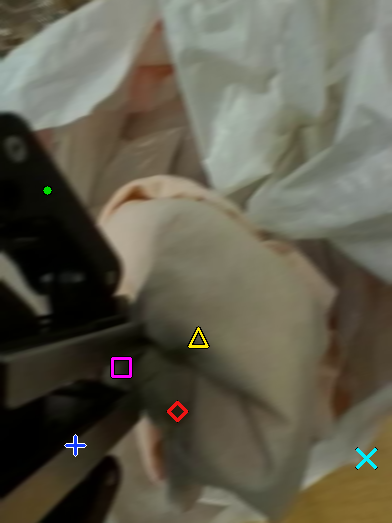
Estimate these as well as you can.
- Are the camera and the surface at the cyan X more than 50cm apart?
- nope
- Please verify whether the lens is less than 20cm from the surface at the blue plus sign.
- yep
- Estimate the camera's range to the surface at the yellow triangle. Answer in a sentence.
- The scene depth at the surface at the yellow triangle is 12.4cm.
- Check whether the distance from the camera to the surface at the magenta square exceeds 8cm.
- yep
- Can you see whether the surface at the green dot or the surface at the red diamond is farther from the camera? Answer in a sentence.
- Looking at the surface at the green dot and the surface at the red diamond, the one further back is the surface at the red diamond.
